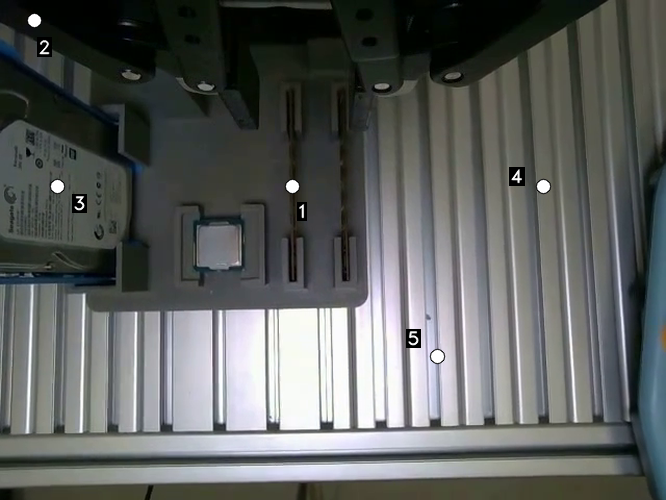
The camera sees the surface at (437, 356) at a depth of 30.2 cm.
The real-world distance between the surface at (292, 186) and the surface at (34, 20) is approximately 21.9 cm.
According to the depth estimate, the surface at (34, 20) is 8.3 cm from the camera.
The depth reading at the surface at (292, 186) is 29.9 cm.
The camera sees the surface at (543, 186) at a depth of 31.0 cm.
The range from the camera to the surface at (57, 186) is 22.2 cm.
